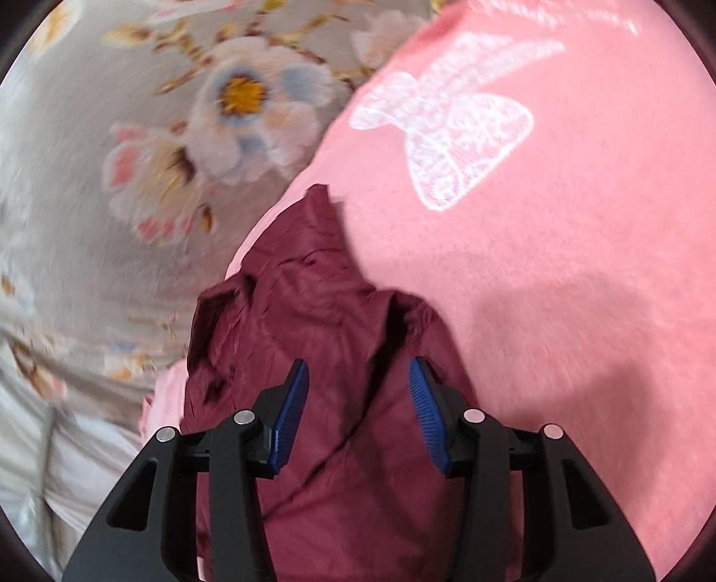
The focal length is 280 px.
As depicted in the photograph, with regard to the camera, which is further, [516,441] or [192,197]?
[192,197]

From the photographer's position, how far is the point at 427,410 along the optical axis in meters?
0.089

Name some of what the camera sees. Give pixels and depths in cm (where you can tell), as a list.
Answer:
- white lace-pattern bow motif [447,120]
- pink blanket [538,269]: 10.3 cm

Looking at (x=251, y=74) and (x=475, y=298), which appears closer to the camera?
(x=475, y=298)

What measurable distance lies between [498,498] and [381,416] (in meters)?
0.097

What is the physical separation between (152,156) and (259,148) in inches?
6.18

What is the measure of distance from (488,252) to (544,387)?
0.070 meters

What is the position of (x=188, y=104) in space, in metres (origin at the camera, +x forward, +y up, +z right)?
(0.245, 0.239, -0.218)

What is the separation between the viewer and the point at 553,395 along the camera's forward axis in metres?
0.079

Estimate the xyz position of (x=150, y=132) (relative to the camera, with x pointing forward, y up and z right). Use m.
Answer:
(0.239, 0.206, -0.270)

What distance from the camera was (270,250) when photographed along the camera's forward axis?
0.891ft

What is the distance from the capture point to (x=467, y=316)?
0.124 m

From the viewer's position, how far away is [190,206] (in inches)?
13.65

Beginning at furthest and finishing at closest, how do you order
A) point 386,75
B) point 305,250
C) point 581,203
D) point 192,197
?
1. point 192,197
2. point 386,75
3. point 305,250
4. point 581,203

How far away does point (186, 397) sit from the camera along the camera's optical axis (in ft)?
1.407

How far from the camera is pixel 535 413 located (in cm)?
8.2

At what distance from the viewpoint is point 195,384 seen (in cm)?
38.9

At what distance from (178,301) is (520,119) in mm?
579
